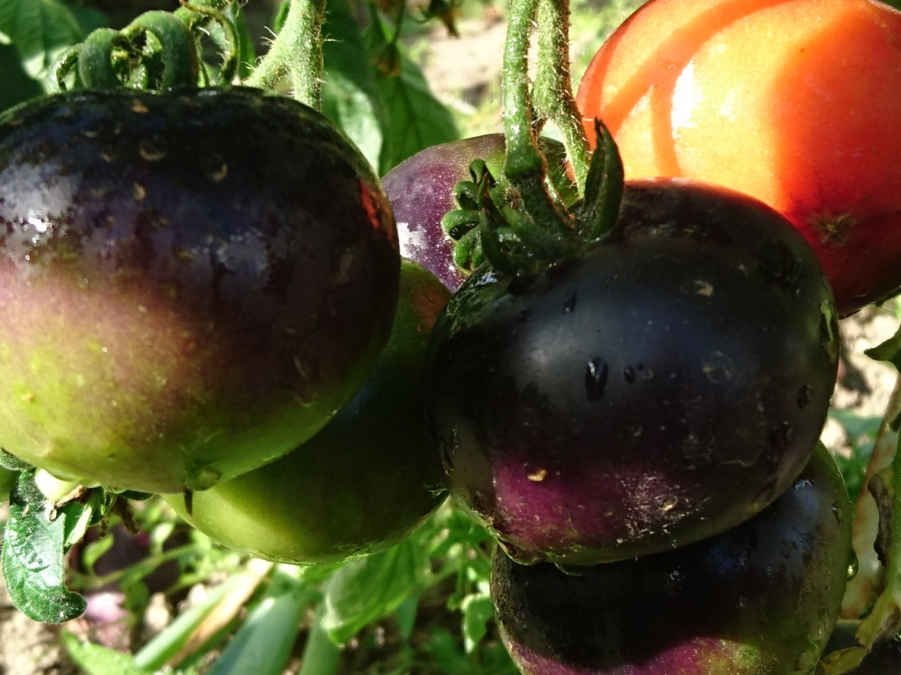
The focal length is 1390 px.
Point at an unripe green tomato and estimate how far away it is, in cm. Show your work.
Pixel: (343, 460)
Opposite edges: (263, 555), (446, 292)
Size in pixels = √((446 - 263)² + (555 - 292)²) = 320 px
True size ≈ 4.4 cm
Depth = focal length · true size / size in pixels = 1390 · 4.4 / 320 = 19.1 cm
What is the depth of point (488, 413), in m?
0.163
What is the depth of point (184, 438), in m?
0.154
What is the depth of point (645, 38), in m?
0.193
